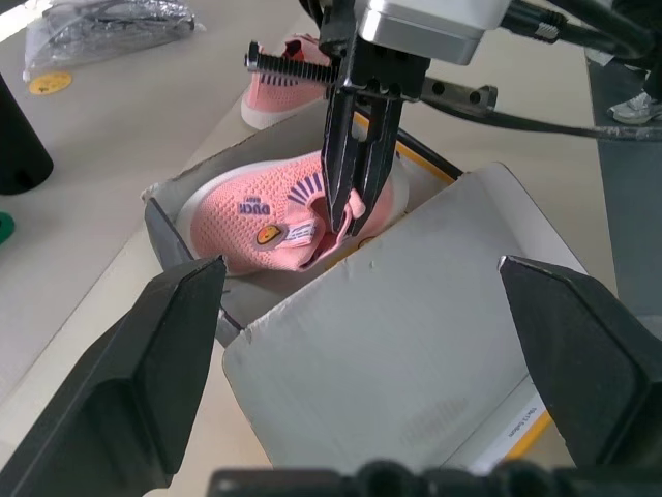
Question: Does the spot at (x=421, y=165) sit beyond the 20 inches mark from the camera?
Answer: nope

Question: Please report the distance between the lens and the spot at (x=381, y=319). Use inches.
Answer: 8 inches

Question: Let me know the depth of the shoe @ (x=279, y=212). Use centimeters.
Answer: 25 centimeters

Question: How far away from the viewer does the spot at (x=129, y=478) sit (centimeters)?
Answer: 6 centimeters

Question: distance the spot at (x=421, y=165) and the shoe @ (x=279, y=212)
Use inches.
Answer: 4 inches

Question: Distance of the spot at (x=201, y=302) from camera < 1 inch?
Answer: nope

